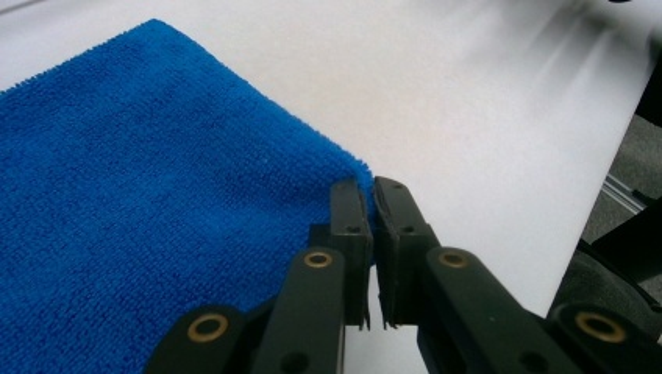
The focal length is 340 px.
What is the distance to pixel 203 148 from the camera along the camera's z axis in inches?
5.06

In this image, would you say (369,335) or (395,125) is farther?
(395,125)

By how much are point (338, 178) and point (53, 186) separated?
9.5 centimetres

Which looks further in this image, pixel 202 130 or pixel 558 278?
pixel 558 278

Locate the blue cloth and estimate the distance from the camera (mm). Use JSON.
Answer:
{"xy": [156, 203], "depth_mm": 117}

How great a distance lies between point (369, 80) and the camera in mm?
201

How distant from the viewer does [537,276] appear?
0.531 ft

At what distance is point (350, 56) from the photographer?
207 mm

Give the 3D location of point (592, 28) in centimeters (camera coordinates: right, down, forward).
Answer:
(21.5, -13.1, 27.6)

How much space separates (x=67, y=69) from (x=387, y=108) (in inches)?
5.96

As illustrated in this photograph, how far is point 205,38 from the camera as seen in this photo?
0.628 ft

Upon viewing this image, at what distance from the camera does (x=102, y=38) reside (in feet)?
0.580

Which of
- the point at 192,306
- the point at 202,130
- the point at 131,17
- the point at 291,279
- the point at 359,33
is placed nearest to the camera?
the point at 291,279

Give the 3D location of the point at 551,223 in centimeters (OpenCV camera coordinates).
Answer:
(11.6, 1.9, 17.8)

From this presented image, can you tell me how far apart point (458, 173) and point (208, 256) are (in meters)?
0.134

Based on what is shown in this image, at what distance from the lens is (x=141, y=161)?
12.7 cm

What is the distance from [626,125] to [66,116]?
318 millimetres

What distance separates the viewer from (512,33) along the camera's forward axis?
0.252 metres
